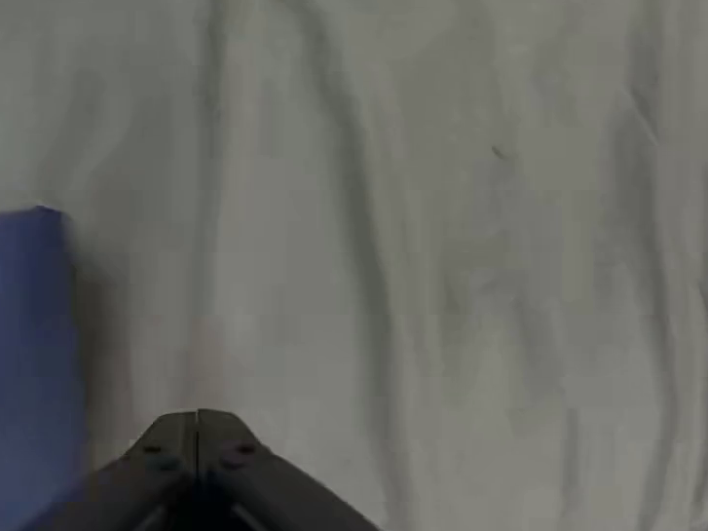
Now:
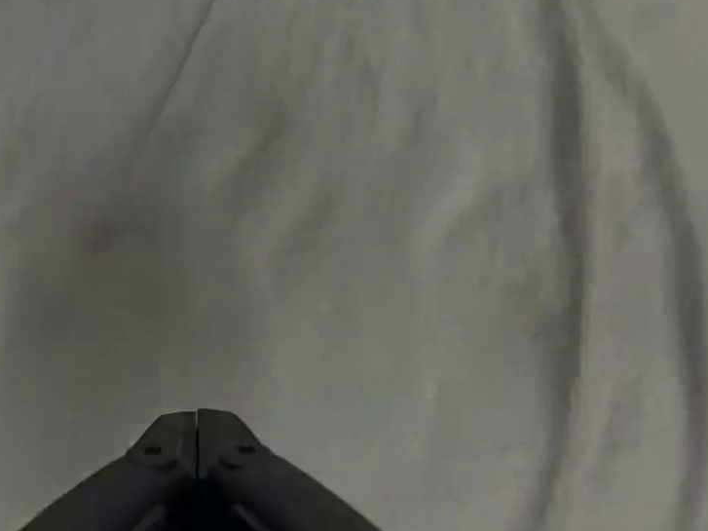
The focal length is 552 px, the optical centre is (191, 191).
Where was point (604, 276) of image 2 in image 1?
[244, 178]
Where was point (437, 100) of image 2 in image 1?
[97, 64]
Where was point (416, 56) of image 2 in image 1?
[86, 32]
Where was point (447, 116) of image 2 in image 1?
[104, 75]
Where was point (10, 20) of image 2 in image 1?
out of view
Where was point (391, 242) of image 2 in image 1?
[45, 192]
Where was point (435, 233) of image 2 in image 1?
[82, 176]
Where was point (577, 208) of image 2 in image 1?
[219, 122]
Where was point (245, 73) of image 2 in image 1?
out of view
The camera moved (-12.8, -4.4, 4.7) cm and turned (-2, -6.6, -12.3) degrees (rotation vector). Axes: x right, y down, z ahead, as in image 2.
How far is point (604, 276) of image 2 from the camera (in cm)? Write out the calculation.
Match in image 1: (244, 178)
Lens distortion: too large to triangulate
Estimated depth ≈ 19.9 cm
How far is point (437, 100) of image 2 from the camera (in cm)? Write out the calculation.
Match in image 1: (97, 64)
Lens distortion: too large to triangulate
Estimated depth ≈ 26.7 cm
